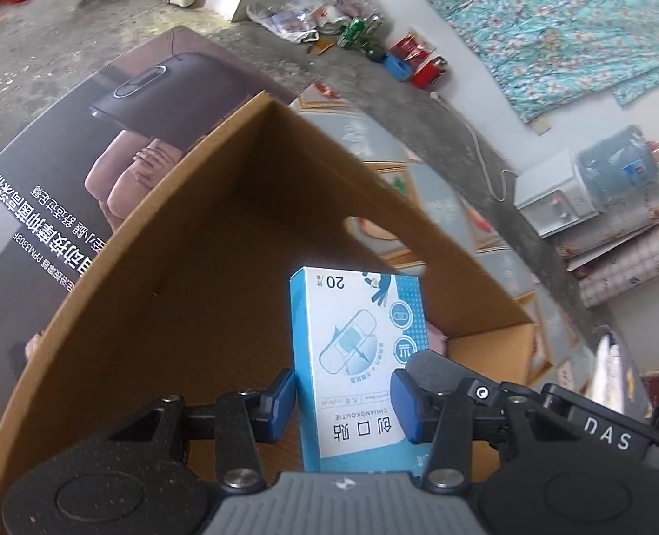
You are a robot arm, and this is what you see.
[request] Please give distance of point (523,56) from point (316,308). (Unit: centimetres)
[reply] 162.9 cm.
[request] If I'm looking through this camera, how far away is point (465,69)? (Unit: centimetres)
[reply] 136.5 cm.
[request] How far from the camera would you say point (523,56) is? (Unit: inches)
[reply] 45.1 in.
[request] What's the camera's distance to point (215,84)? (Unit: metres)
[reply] 0.403 m.
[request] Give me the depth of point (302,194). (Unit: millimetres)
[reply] 271 mm.
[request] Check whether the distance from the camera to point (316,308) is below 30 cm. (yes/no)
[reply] Yes.
